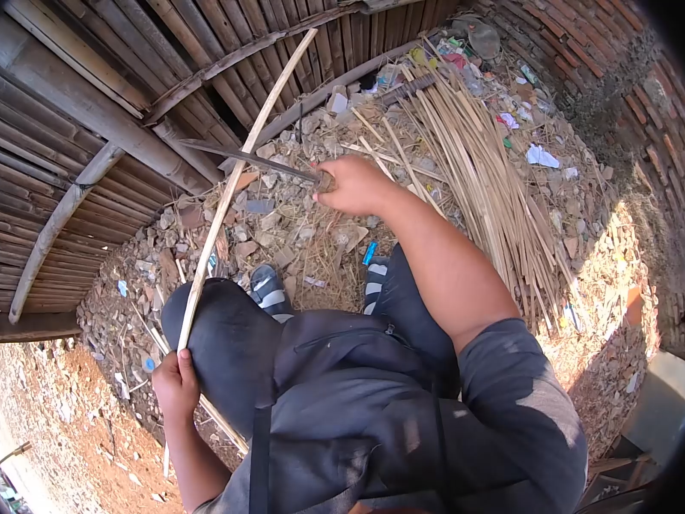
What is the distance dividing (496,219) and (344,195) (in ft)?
2.006

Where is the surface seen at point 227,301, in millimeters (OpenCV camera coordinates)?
(-181, 71, 386)

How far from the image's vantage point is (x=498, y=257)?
28.82 inches

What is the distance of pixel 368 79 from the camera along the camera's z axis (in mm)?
851

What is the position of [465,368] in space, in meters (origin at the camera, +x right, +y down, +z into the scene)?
(0.155, 0.138, 0.281)

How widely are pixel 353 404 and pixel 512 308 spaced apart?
9.27 inches

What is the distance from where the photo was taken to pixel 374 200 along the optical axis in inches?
13.66

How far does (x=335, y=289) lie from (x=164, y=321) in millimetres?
461

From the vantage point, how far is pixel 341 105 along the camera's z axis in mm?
798

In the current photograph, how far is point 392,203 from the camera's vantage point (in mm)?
335

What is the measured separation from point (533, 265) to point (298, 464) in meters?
0.854

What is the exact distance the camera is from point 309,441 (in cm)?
24.8

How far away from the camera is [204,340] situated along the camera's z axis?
0.349 m

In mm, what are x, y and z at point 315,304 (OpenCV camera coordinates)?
(-73, 131, 715)

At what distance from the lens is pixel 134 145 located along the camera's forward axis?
0.422 meters

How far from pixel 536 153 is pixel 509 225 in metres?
0.389

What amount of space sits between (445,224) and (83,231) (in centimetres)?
110.3

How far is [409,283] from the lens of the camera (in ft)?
1.337
